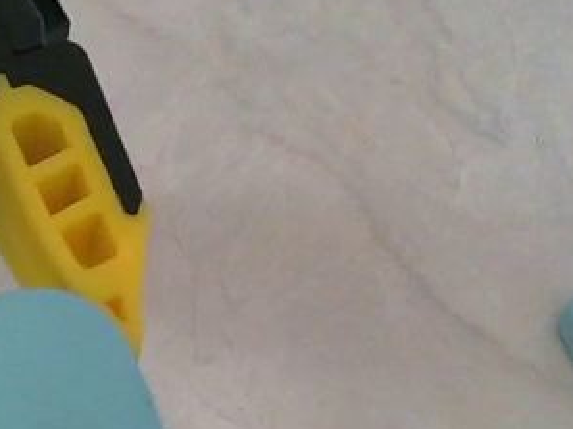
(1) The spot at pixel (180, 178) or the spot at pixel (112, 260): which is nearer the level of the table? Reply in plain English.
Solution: It's the spot at pixel (180, 178).
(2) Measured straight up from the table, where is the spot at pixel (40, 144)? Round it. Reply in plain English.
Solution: It's 27 centimeters up.
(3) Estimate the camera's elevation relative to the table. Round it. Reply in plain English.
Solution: The camera is at 40 centimeters.
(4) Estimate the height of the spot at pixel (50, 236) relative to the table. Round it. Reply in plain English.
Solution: Its height is 26 centimeters.
